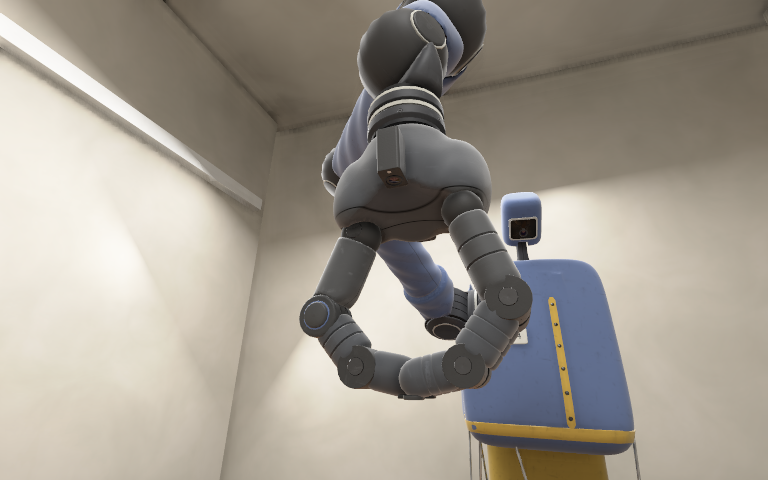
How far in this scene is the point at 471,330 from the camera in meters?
0.183

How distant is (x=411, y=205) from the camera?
235 mm

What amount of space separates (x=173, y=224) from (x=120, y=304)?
47.4 centimetres

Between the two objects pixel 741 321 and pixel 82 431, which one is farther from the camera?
pixel 741 321

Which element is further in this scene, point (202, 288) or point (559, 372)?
point (202, 288)

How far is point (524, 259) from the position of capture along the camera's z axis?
1.075 metres

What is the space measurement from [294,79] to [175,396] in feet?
6.671

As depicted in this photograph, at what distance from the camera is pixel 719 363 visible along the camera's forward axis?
154.2 centimetres

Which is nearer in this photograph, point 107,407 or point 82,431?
point 82,431

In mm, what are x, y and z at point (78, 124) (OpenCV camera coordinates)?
(-1270, -480, 1484)

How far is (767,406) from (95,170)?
295.7cm

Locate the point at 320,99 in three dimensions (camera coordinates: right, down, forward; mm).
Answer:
(-463, -1025, 2603)

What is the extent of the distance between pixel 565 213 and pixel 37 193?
2.383 m

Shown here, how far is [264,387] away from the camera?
2197 mm

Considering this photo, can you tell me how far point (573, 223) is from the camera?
194.1 centimetres

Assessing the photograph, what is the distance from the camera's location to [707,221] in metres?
1.740

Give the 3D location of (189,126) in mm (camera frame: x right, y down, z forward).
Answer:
(-1106, -646, 2030)

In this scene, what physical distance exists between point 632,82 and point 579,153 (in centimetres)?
55.0

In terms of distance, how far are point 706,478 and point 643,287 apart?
0.786 metres

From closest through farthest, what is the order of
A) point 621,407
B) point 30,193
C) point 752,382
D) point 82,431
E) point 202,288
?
point 621,407 < point 30,193 < point 82,431 < point 752,382 < point 202,288

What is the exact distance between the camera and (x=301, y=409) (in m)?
2.072

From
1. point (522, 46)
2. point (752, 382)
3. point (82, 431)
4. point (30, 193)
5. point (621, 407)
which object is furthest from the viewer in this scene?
point (522, 46)

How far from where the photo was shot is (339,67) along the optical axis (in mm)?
2328
